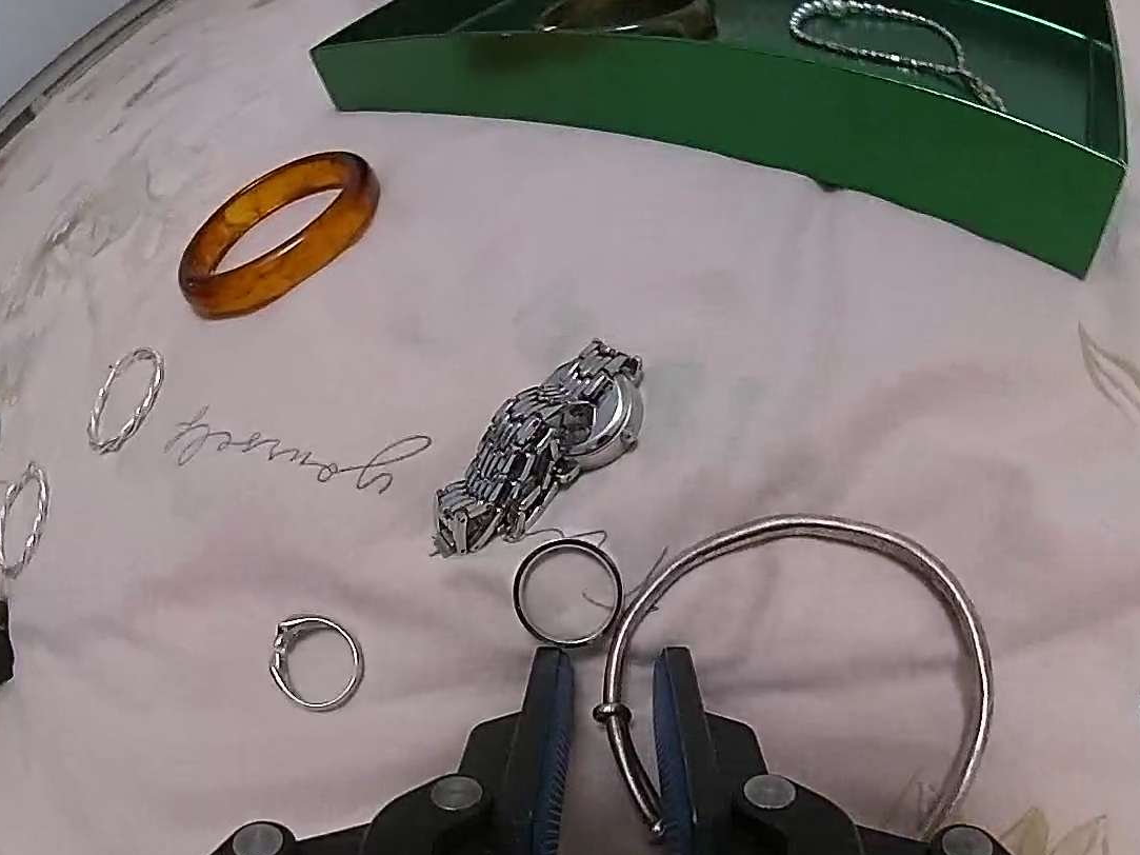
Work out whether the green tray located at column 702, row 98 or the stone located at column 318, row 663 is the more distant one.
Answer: the green tray
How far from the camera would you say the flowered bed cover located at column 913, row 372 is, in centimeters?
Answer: 11.7 cm
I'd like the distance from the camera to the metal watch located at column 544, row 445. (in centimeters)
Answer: 12.3 cm
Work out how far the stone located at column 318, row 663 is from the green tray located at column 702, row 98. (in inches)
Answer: 6.5 in
